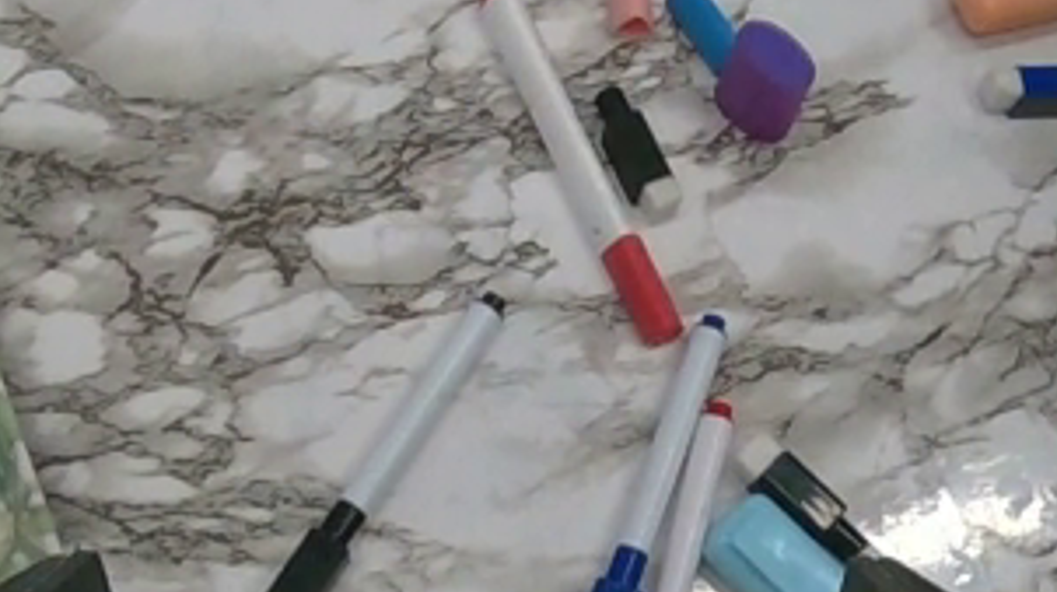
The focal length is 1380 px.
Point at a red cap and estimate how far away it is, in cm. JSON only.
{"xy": [645, 292], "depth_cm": 38.0}
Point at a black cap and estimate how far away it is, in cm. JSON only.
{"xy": [635, 141], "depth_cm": 39.2}
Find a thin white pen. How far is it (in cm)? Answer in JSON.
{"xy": [554, 99], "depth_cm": 39.5}
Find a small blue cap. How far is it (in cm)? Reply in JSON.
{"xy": [698, 19], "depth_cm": 40.8}
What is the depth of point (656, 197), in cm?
38.8
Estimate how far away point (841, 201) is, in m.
0.404
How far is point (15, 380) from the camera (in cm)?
36.7
